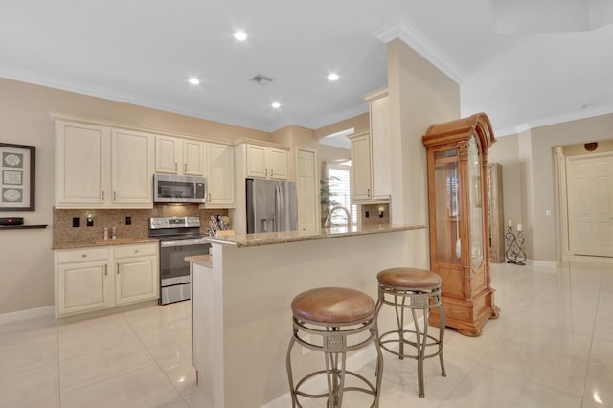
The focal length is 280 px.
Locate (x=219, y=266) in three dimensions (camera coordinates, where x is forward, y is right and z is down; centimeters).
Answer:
(154, -47, 34)

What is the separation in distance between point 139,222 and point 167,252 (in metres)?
0.72

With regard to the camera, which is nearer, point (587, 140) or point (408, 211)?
point (408, 211)

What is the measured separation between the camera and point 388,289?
200 cm

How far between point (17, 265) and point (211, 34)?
3480 millimetres

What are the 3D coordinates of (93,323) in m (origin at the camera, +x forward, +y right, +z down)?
(3.26, -2.44, 1.37)

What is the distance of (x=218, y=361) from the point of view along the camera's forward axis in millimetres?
1561

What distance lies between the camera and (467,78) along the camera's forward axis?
381cm

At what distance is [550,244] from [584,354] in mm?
4170

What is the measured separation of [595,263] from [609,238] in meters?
0.93

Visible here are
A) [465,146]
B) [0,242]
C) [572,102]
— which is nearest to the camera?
[465,146]

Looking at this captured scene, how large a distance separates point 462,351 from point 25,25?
4889mm

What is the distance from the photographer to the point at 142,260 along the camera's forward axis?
3725mm

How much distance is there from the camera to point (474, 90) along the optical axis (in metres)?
4.25

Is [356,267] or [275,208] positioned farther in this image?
[275,208]

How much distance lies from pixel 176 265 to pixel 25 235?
5.62ft

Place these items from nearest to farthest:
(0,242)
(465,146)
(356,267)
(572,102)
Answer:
(356,267) < (465,146) < (0,242) < (572,102)

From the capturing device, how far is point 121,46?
2.98 meters

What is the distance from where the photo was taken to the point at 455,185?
284 centimetres

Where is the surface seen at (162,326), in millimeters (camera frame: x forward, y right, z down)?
(3100, -1571, 1331)

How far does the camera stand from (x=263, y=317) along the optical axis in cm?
170

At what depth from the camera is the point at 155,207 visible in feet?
14.2
